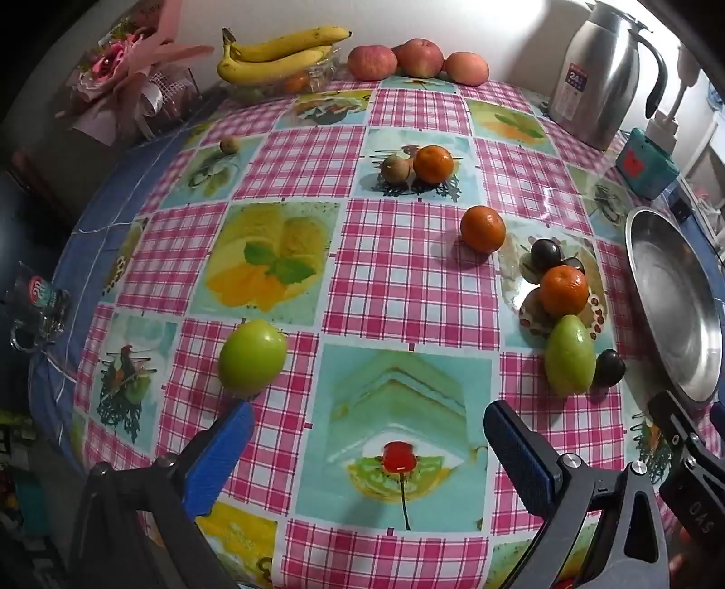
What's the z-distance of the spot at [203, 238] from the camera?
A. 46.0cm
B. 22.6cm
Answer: B
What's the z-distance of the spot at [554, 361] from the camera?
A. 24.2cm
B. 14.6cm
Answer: B
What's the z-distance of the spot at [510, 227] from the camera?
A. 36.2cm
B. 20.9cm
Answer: B
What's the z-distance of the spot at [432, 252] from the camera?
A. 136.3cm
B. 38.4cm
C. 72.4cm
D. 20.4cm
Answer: D
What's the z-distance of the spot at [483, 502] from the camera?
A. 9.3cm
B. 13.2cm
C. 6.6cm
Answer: B
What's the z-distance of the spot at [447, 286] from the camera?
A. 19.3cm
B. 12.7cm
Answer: A
